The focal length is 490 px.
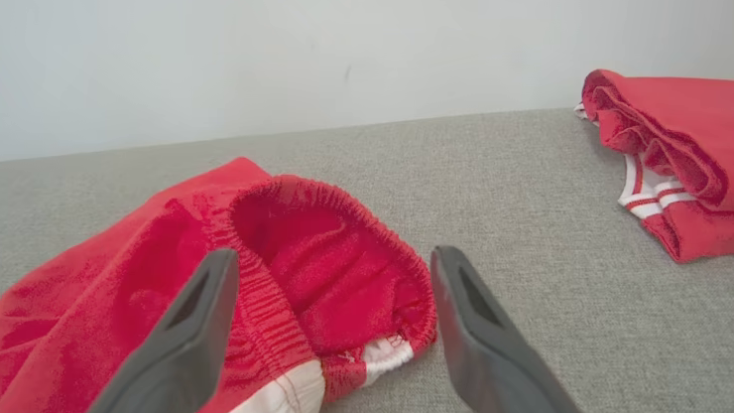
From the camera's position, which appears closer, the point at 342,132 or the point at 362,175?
the point at 362,175

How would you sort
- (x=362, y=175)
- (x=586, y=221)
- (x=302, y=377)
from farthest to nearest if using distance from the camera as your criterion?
(x=362, y=175)
(x=586, y=221)
(x=302, y=377)

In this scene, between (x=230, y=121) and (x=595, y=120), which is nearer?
(x=595, y=120)

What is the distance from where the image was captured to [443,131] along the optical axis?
0.393 metres

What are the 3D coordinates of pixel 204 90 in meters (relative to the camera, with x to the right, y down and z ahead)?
(-0.200, -0.142, 0.608)

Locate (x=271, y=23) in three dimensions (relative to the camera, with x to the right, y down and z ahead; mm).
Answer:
(-108, -203, 560)

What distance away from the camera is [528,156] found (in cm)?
32.6

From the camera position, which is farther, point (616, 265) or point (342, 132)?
point (342, 132)

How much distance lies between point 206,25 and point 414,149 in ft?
1.123

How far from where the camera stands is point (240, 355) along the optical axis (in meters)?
0.153

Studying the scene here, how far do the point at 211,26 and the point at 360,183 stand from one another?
354 mm

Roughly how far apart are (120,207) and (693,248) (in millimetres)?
337

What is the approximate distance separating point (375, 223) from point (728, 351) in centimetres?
14.0

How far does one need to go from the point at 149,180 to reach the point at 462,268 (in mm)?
328

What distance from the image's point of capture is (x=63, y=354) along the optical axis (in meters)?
0.153

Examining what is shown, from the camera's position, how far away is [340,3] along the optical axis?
21.29 inches

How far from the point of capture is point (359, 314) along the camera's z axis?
0.632ft

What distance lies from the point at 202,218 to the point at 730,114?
0.879ft

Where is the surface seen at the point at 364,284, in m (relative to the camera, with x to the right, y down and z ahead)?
(-0.001, 0.032, 0.197)

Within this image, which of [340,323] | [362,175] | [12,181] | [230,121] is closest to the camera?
[340,323]

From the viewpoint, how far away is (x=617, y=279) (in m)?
0.216

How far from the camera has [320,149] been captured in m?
0.389

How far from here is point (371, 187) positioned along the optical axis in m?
0.317
